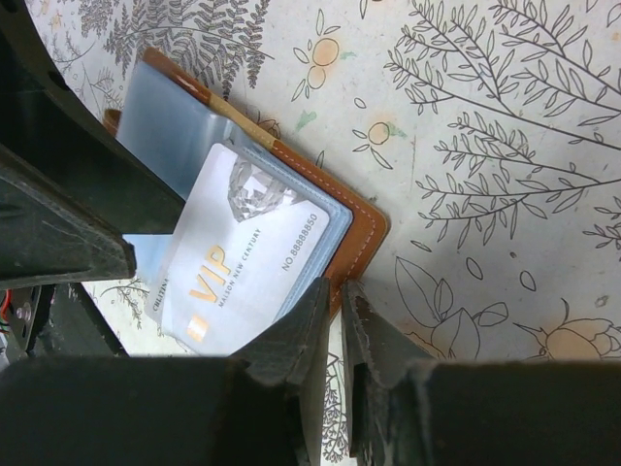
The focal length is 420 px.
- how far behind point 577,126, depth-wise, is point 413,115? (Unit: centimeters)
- 3.1 centimetres.
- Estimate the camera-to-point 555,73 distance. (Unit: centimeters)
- 11.1 centimetres.
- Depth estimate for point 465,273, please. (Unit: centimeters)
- 12.6 centimetres.
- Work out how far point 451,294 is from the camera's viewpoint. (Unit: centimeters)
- 12.8 centimetres.
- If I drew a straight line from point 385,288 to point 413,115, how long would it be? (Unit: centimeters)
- 5.9 centimetres.
